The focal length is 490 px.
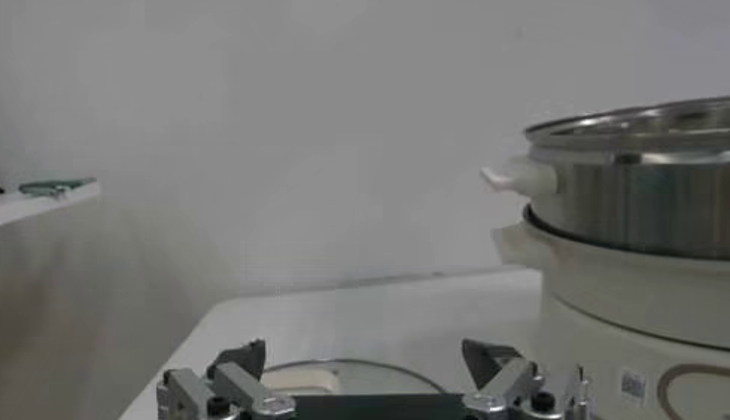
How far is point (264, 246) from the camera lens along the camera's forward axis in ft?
2.440

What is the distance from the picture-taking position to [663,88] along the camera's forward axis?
0.670 metres

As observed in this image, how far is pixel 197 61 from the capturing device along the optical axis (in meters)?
0.695

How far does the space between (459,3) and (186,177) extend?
456 millimetres

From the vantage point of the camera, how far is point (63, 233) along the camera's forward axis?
75.7cm

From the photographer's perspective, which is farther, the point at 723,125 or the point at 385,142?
the point at 385,142

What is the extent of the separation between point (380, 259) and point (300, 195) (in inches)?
6.05

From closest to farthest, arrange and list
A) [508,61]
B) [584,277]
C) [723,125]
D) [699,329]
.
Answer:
[699,329]
[584,277]
[723,125]
[508,61]

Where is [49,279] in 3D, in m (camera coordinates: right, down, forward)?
(-0.522, 0.114, 0.774)

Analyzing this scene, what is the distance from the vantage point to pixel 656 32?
2.153ft

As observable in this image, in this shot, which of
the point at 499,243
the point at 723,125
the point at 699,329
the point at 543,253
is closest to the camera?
the point at 699,329

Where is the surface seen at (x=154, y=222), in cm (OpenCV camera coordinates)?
(-32.9, 2.0, 74.5)

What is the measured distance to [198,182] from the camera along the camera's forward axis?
28.71 inches

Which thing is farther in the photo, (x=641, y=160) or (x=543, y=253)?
(x=543, y=253)

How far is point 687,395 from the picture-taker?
0.996ft

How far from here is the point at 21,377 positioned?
2.670 ft

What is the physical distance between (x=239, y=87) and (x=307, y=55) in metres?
0.108

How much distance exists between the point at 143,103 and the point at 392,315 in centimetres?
47.1

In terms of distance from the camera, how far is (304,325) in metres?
0.624

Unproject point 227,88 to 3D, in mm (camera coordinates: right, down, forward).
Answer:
(-199, -173, 701)

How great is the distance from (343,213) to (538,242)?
1.245 feet

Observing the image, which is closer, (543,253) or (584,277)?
(584,277)

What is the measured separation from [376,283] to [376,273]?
0.052ft
